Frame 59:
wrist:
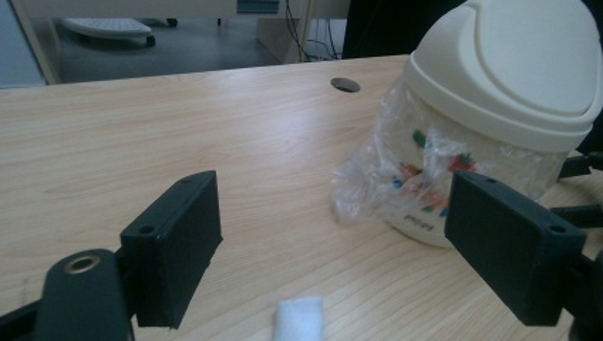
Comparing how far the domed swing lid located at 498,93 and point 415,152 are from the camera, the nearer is the domed swing lid located at 498,93.
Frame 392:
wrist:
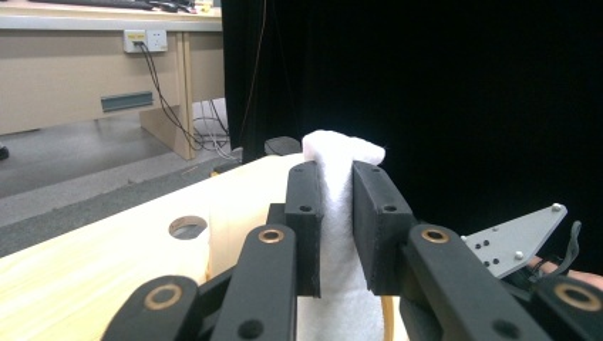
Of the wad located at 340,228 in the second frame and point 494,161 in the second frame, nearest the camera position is the wad located at 340,228 in the second frame.
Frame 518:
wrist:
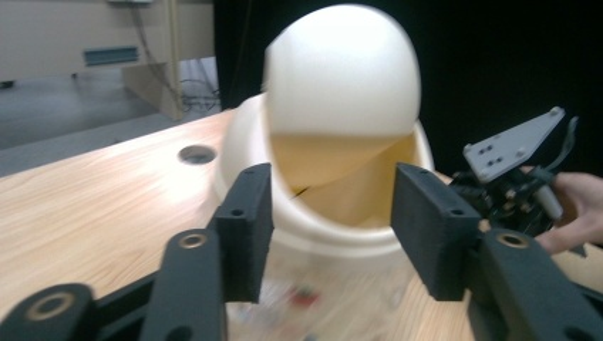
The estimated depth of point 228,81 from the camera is 148.3 centimeters.
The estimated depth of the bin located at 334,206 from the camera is 21.8 centimeters.
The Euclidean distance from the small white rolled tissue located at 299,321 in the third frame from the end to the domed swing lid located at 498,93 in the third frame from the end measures 19.1 centimeters.
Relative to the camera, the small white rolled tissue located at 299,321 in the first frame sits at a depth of 20.0 centimeters.
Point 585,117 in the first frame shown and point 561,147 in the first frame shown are 2.3 centimeters apart.
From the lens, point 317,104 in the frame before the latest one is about 137.8 centimeters away.
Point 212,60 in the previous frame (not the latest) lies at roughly 157.5 centimeters from the camera.
